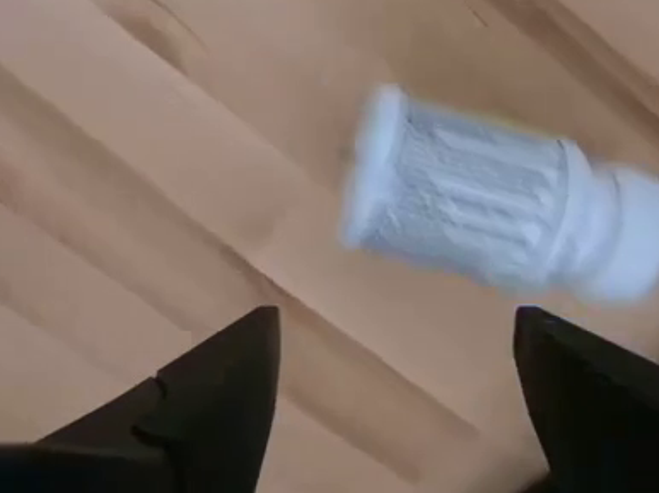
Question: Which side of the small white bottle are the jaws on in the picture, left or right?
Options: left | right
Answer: left

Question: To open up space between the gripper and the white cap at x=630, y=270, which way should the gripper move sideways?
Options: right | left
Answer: left

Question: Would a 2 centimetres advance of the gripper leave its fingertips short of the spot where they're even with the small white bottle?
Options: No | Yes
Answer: Yes

